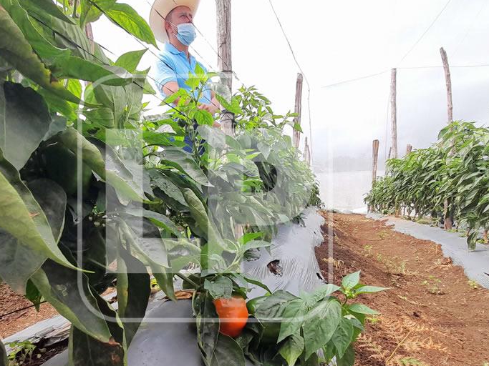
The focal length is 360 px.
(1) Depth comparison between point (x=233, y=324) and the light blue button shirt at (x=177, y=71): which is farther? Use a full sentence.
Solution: Comparing point (x=233, y=324) with the light blue button shirt at (x=177, y=71), the object at greater depth is the light blue button shirt at (x=177, y=71).
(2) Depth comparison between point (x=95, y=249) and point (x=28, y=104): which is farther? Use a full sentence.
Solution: Comparing point (x=95, y=249) with point (x=28, y=104), the object at greater depth is point (x=95, y=249).
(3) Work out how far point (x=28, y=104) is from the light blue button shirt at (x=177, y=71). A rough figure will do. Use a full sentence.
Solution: distance from point (x=28, y=104) to the light blue button shirt at (x=177, y=71) is roughly 76 inches
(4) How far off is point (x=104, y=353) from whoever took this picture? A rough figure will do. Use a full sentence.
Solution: From the viewpoint of this photo, point (x=104, y=353) is 33 inches away.
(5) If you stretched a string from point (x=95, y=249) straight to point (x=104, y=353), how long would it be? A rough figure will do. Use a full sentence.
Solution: The actual distance between point (x=95, y=249) and point (x=104, y=353) is close to 10 inches.
